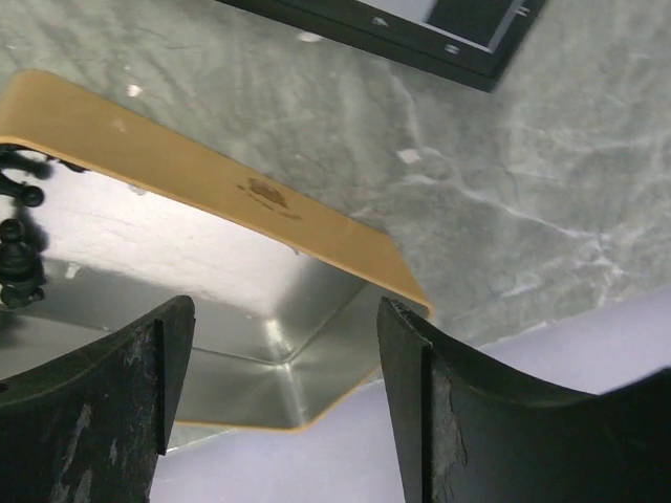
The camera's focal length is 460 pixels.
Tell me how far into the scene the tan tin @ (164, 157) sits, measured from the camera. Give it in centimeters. Roughly 15.2 centimeters.
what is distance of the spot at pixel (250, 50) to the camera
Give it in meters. Roughly 0.163 meters.
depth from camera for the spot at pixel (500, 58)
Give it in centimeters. Roughly 18.0 centimeters.
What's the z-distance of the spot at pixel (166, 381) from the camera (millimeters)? Roughly 119 millimeters.
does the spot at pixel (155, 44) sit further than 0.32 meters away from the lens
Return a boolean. False
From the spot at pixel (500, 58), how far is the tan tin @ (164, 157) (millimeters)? Roughly 133 millimeters.
